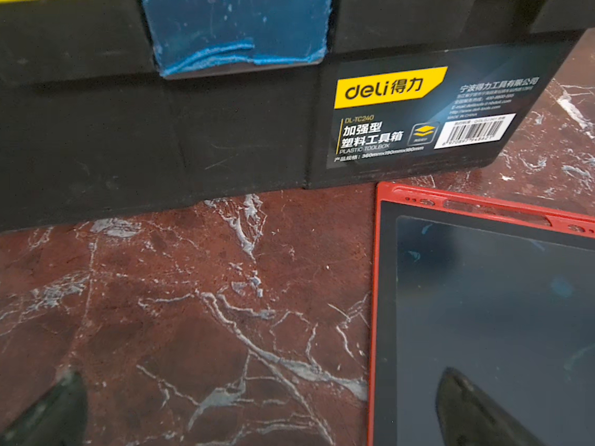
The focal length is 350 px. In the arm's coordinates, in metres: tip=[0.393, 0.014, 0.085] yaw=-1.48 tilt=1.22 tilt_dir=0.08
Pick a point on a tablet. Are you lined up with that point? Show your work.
Tablet: pixel (521, 300)
Going straight down, the gripper lands at: (258, 437)
Error right in the picture ≈ 0.133 m
Error up in the picture ≈ 0.054 m
Picture right, in the arm's axes = (cos(yaw), sin(yaw)) = (cos(-1.48), sin(-1.48)) = (0.091, -0.996)
Picture up, in the arm's axes = (-sin(yaw), cos(yaw)) = (0.996, 0.091)
Move = error right * picture right + error up * picture up = 0.133 * (0.091, -0.996) + 0.054 * (0.996, 0.091) = (0.066, -0.128) m
Target = tip + move = (0.393, 0.014) + (0.066, -0.128) = (0.459, -0.114) m
Length of the move = sqrt(0.066^2 + (-0.128)^2) = 0.144 m
Lined up (within 0.02 m)? 0.144 >= 0.02, so no
